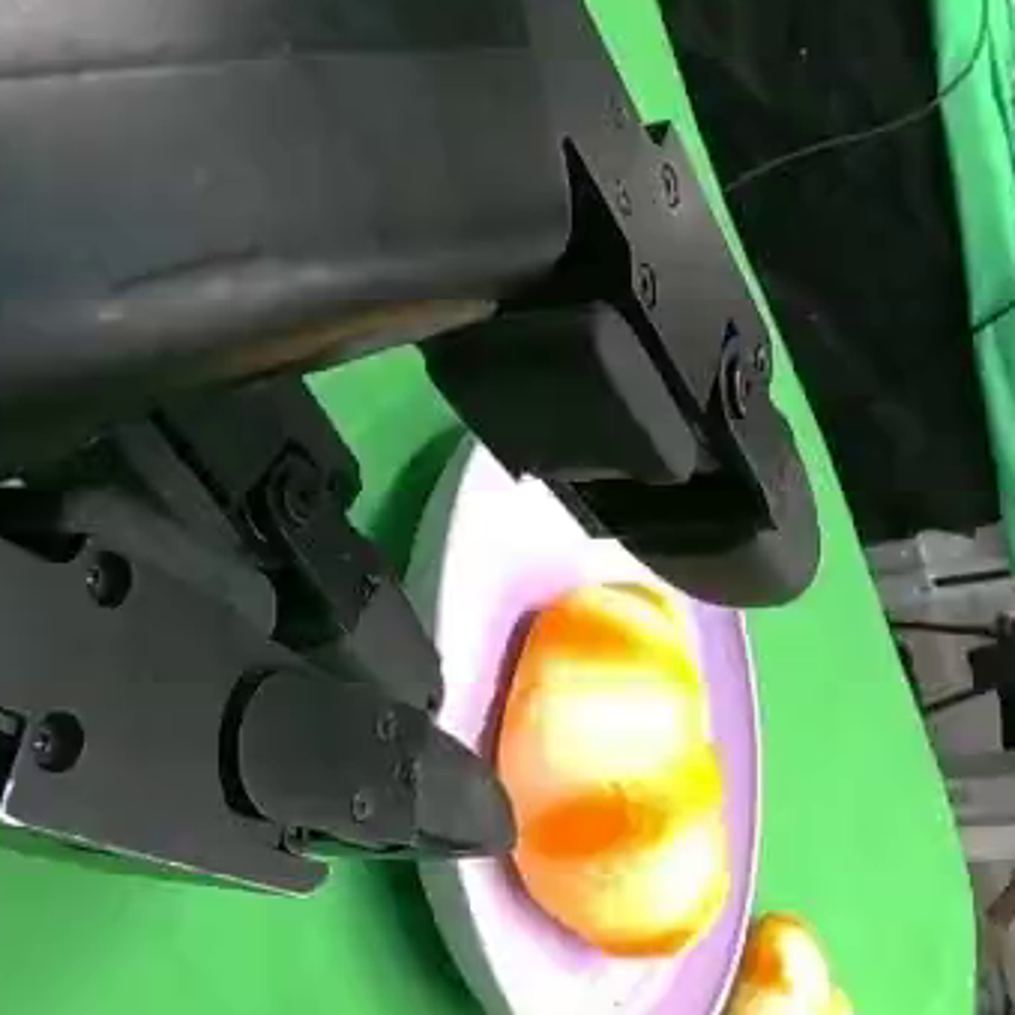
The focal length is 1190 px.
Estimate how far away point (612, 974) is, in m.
0.33
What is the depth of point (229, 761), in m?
0.11
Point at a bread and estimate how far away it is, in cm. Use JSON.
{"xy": [609, 759], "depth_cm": 28.5}
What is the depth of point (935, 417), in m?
1.01
